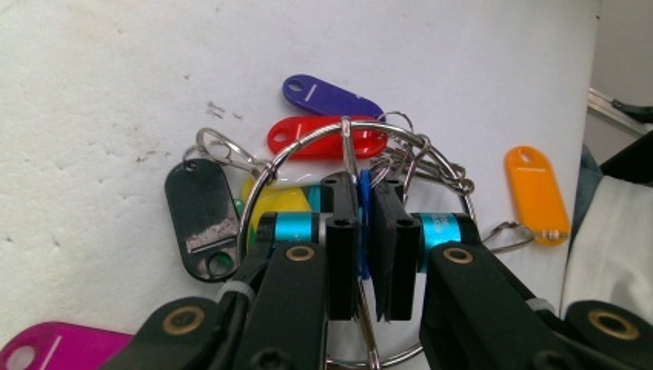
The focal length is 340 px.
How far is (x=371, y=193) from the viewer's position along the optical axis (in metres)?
0.101

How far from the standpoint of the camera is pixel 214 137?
0.136 metres

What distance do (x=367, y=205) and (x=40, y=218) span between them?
11.1 cm

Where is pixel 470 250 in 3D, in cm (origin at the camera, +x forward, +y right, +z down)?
(7.3, 3.1, 1.4)

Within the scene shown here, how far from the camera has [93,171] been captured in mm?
123

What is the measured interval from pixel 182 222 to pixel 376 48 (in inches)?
4.88

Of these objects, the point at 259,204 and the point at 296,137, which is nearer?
the point at 259,204

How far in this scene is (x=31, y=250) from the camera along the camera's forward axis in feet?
0.360

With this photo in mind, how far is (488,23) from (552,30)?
0.043m

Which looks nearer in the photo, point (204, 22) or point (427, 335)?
point (427, 335)

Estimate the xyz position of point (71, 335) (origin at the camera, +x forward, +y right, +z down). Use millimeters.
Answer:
(99, -76, 45)

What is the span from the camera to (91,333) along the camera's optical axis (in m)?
0.101

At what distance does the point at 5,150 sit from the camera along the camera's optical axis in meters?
0.120

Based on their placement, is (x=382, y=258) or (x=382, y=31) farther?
(x=382, y=31)

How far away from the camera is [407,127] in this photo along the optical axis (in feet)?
0.506

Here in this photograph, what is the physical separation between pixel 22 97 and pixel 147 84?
4.5 centimetres

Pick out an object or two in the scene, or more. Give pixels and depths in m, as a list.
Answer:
- thin blue tag [365,208]: 0.101 m

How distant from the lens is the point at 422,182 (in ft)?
0.456
